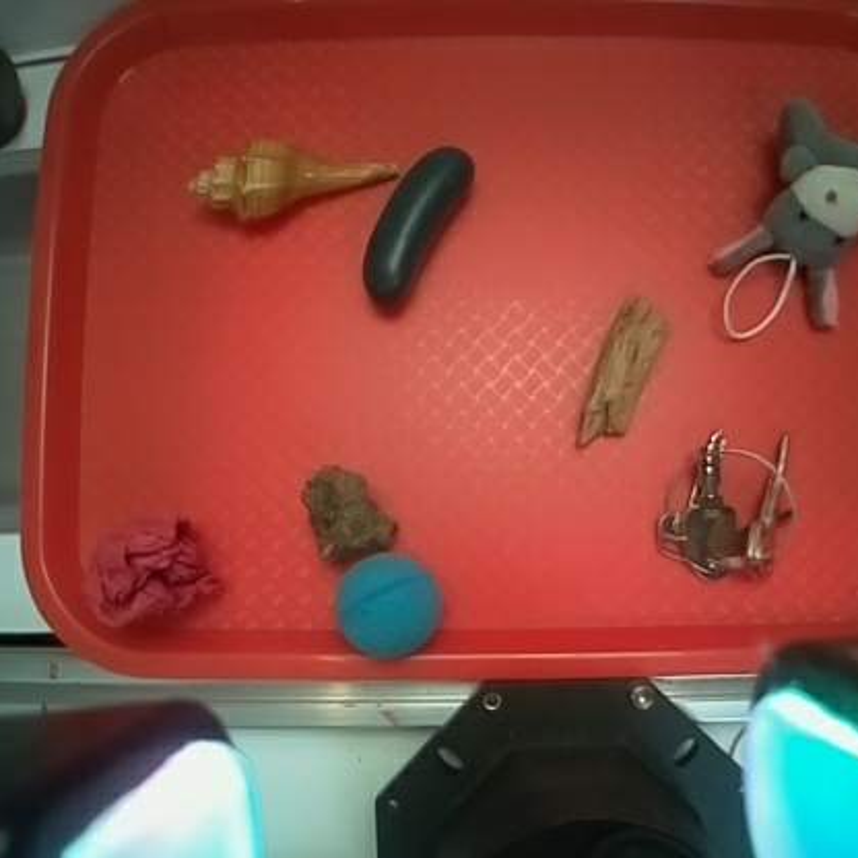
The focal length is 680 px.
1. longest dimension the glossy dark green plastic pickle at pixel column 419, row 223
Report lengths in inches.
2.7
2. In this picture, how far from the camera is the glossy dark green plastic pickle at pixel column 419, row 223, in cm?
26.3
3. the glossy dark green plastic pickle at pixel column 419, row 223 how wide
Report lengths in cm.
2.4
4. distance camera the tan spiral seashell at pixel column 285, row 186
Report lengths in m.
0.267
